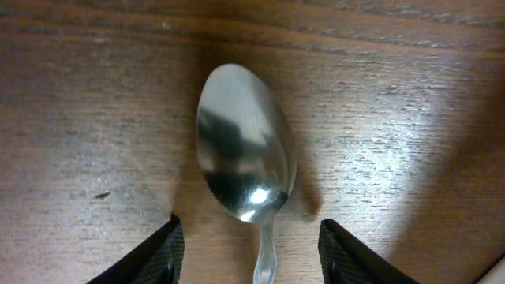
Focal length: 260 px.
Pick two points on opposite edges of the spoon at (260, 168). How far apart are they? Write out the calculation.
Real size ≈ 2.5 cm
Edge pixels: (210, 188), (294, 155)
Size in the image = √((294 − 210)² + (188 − 155)²) = 90 px
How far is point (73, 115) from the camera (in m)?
0.07
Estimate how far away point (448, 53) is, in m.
0.07
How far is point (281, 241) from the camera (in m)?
0.11
